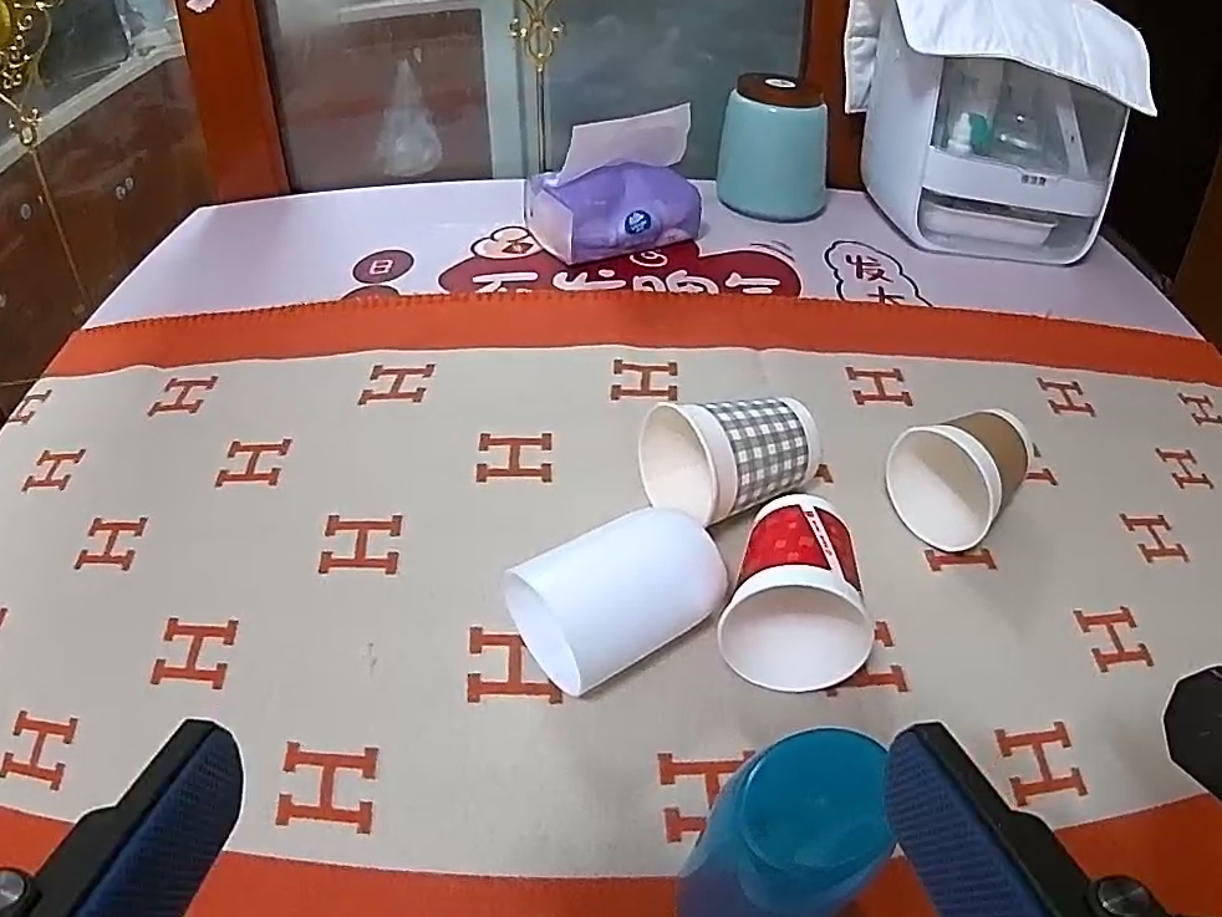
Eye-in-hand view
The physical width of the white plastic cup at x=616, y=592 comes out to sixty-one millimetres.
The z-distance from the camera to the white plastic cup at x=616, y=592 is three hundred thirty-two millimetres.
Taking its longest dimension, the red paper cup at x=795, y=626 measures about eighty-nine millimetres.
Measured end to end, the white plastic cup at x=616, y=592 is approximately one hundred one millimetres.
Between the H-pattern cloth at x=263, y=525 and the red paper cup at x=795, y=626, the one more in the foreground is the red paper cup.
